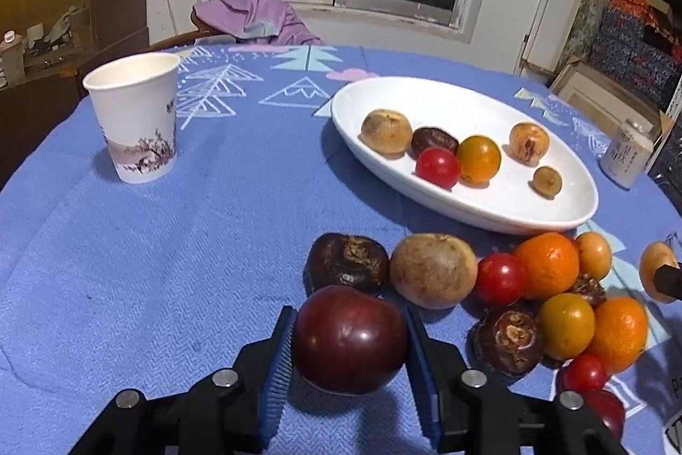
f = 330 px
To tow the red fruit near (607, 411) toward the nearer side edge of the picture, do you pull it right?
yes
To line the dark red plum near (349, 340) up horizontally with the red fruit near (607, 411) in the image, which way should it not slide, right or left?
left
Trimming the picture strip by strip from its top, does the dark red plum near (349, 340) survive longer than the red fruit near (607, 411)?
no
